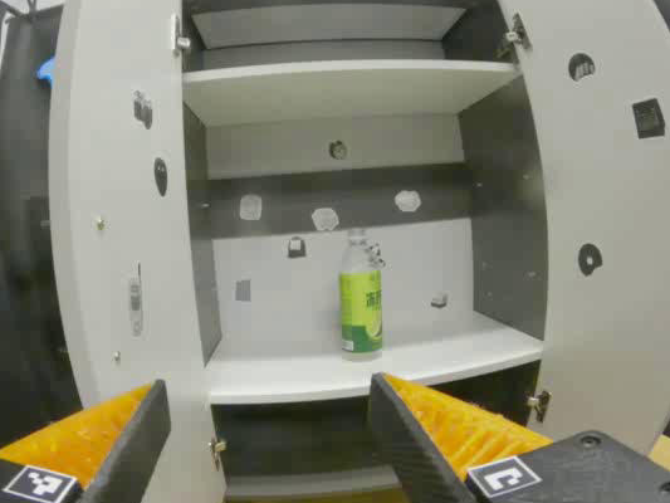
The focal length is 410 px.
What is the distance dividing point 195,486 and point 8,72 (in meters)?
1.307

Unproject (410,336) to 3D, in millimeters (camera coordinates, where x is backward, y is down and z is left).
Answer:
(-699, 173, -138)

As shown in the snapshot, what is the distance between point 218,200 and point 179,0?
0.407 metres

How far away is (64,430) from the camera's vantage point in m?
0.094

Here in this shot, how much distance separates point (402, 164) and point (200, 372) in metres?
0.556

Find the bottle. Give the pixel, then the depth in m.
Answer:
(361, 296), 0.577 m

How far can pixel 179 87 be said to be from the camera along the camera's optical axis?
410mm

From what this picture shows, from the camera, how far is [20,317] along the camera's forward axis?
2.879 ft

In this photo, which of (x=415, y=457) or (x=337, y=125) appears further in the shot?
(x=337, y=125)

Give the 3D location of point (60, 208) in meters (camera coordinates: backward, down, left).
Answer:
(-0.180, -0.023, 0.147)

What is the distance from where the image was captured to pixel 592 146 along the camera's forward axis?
38.7 centimetres

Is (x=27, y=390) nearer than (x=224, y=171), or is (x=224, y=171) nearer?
(x=224, y=171)

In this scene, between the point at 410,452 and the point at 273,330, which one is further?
the point at 273,330

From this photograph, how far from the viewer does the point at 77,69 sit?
0.177m

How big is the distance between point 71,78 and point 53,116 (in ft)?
0.091

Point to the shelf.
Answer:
(372, 367)

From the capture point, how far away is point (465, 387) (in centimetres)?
79.1

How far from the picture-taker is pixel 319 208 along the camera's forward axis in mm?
737

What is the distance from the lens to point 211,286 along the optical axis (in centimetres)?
66.5
